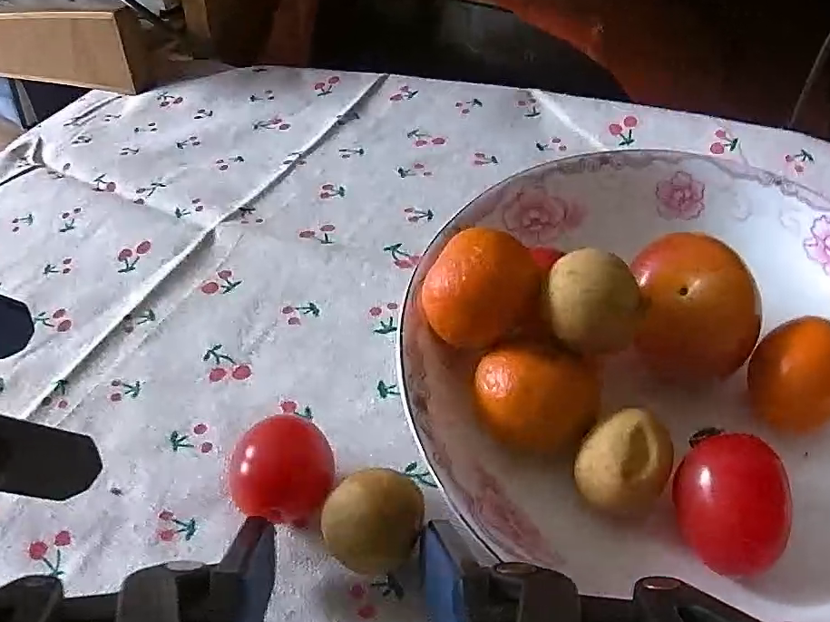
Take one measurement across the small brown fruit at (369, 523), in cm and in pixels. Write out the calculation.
Real size ≈ 2.5 cm
Opposite edges: (351, 570), (392, 469)
Size in pixels = sqrt((392 - 351)^2 + (570 - 469)^2) = 109 px
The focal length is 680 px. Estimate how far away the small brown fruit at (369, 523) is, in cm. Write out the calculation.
Depth = focal length * real size / size in pixels = 680 * 2.5 / 109 = 15.6 cm
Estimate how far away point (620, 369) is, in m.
0.177
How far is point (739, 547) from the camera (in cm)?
12.9
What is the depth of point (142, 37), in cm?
34.7
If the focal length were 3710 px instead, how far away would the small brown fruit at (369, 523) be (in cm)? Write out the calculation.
Depth = focal length * real size / size in pixels = 3710 * 2.5 / 109 = 85.1 cm
